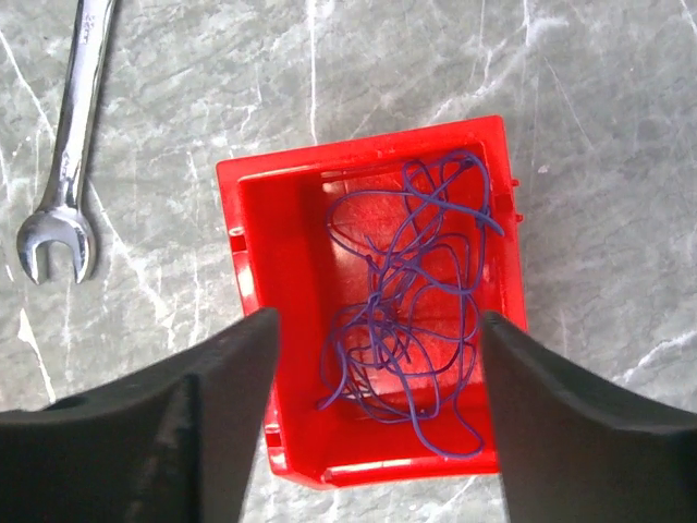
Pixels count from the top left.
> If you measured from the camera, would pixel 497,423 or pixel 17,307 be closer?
pixel 497,423
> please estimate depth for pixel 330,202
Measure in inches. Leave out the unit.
11
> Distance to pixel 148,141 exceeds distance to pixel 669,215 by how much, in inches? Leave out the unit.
2
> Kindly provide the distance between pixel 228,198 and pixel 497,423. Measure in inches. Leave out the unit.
5
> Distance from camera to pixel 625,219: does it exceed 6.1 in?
yes
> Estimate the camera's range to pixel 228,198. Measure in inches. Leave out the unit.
8
